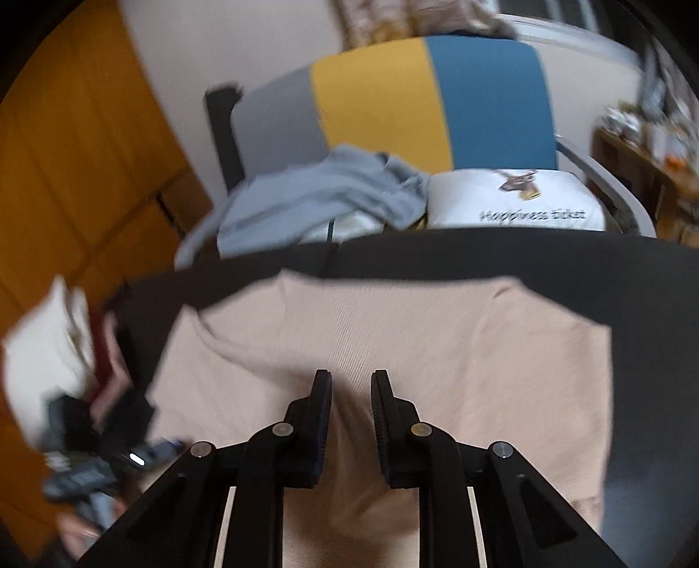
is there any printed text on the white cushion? Yes, "Happiness ticket".
What's the camera's distance to the point at [525, 166] (millimetres)? Tell me briefly. Somewhere near 609 millimetres.
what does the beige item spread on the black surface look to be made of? It looks like soft fabric.
Along the viewing direction, how far away is the chair seen at [427, 100] (millimetres)? Answer in a sentence. I'd estimate 587 millimetres.
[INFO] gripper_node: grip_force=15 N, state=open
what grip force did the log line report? The log reports a grip force of 15 N.
Give the depth of the point at [437, 311] relative to the camera. In millimetres, please. Tell me briefly. Close to 240 millimetres.
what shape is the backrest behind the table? It's roughly rectangular with rounded top corners.
